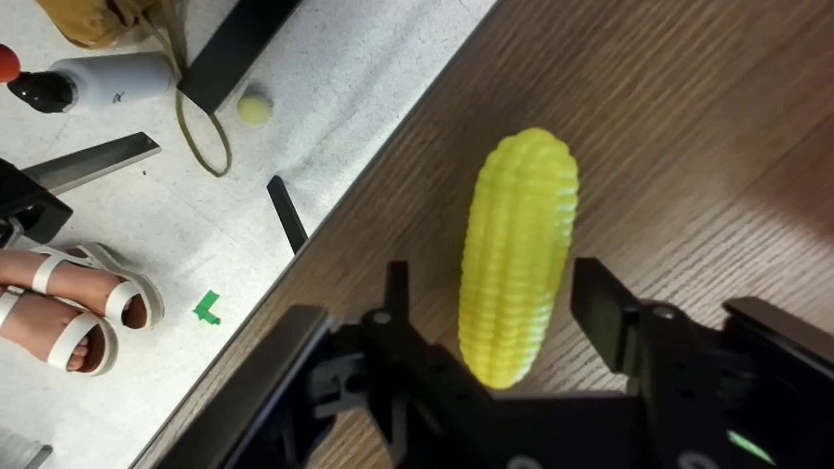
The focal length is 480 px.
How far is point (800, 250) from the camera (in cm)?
17.3
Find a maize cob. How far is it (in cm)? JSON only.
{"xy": [522, 210], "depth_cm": 14.2}
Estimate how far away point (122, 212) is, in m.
0.983
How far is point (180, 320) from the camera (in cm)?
107.1
